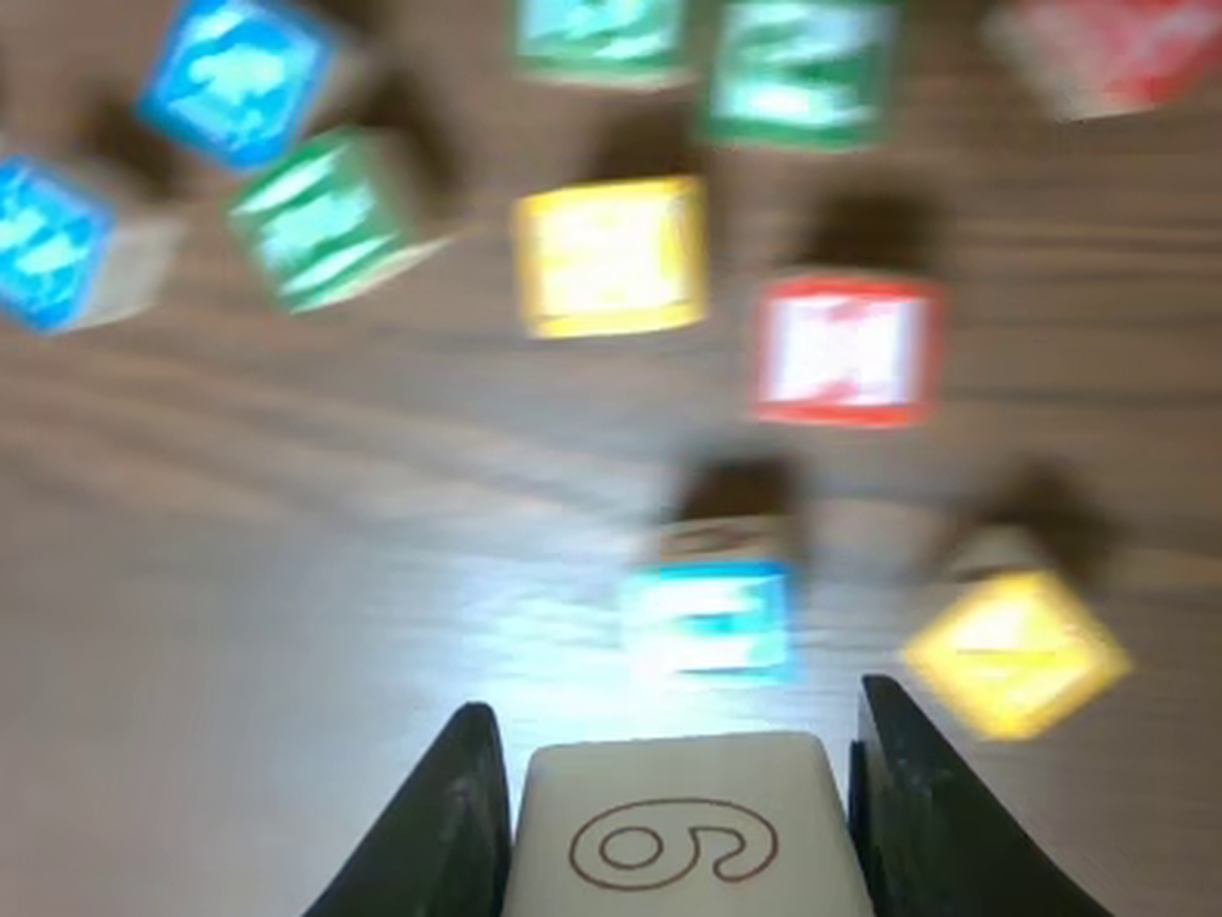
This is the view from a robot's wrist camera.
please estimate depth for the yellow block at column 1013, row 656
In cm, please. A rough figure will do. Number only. 22
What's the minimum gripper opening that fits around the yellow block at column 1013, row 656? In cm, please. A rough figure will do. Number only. 4
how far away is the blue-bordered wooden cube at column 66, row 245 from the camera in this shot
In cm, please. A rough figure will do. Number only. 23
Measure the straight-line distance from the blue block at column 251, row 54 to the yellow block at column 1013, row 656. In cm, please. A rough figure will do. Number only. 21
